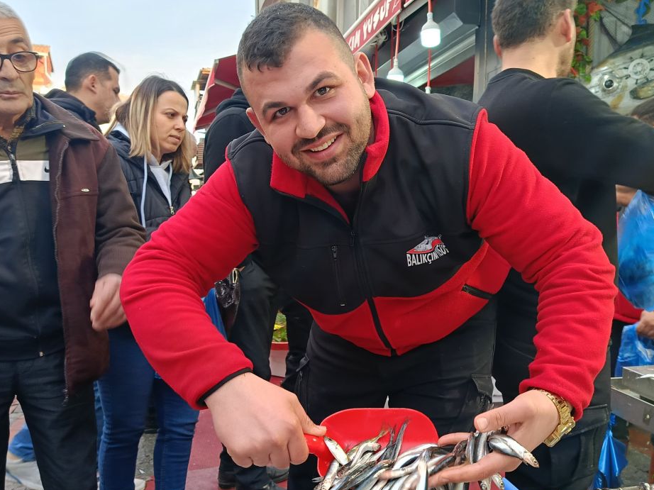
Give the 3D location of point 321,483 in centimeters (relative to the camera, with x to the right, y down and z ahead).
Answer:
(-2, 70, 170)

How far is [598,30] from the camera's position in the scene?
21.9 feet

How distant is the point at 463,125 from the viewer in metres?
1.97

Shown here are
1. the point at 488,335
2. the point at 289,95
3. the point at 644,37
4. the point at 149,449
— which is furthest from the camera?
the point at 644,37

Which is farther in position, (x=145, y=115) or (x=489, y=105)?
(x=145, y=115)

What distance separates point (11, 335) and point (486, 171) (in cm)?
220

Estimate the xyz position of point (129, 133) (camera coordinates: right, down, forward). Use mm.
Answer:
(-1233, -692, 3830)

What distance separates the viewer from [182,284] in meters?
1.90

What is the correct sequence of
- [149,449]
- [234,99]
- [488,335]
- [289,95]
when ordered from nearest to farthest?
[289,95] → [488,335] → [234,99] → [149,449]

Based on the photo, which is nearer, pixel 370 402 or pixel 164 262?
pixel 164 262

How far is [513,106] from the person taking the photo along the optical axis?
2513 mm

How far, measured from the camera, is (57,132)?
2.89m

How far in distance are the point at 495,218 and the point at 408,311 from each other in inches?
20.5

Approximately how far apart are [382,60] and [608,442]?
10516 mm

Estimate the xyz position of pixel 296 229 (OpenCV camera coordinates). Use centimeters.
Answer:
(-11, -5, 214)

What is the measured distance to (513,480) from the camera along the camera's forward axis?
2.68 meters

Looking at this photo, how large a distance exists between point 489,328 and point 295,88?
133cm

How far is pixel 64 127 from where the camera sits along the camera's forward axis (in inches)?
114

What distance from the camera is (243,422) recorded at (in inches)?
61.2

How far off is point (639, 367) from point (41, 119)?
11.1 ft

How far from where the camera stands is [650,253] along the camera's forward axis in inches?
131

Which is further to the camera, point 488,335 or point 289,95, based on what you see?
point 488,335

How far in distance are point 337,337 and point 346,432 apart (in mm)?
605
